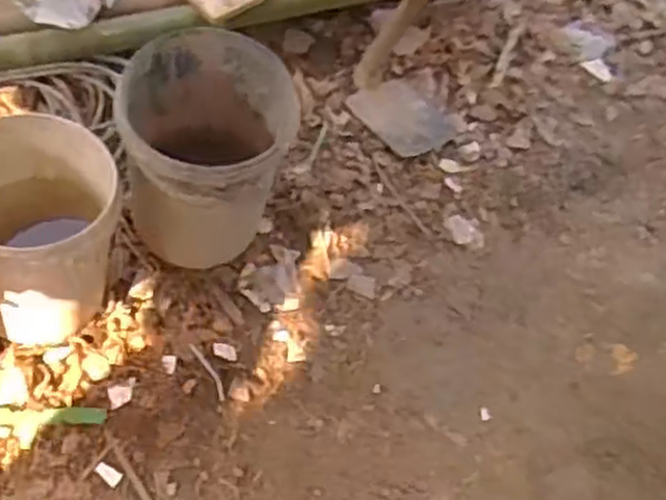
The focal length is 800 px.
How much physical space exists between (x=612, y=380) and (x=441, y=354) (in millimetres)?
313

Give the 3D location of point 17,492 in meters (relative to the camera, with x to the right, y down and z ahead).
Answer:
(-0.538, 0.414, 1.294)

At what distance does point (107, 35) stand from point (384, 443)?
39.66 inches

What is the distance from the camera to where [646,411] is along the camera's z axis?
1.555 metres

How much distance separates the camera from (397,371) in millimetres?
1540

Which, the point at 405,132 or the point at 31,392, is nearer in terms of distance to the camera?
the point at 31,392

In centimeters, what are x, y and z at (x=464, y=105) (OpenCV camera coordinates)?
(28.8, -32.6, 191.6)

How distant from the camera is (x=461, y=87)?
1936 millimetres

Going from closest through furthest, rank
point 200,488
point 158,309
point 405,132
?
point 200,488 < point 158,309 < point 405,132

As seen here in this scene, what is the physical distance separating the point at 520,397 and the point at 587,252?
1.186 feet

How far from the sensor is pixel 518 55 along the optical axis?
200.2cm

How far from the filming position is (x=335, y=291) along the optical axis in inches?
63.83

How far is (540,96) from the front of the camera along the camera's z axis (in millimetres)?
1965

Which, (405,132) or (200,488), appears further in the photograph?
(405,132)

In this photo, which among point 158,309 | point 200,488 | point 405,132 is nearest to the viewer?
point 200,488

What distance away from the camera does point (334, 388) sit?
150.5 cm

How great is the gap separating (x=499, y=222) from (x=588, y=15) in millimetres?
655

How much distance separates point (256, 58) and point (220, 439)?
0.683 m

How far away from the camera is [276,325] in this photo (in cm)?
155.6

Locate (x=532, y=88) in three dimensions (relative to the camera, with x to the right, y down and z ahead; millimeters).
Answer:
(445, -368, 1967)

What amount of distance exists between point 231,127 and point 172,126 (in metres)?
0.118

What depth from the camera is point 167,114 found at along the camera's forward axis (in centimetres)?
155.0
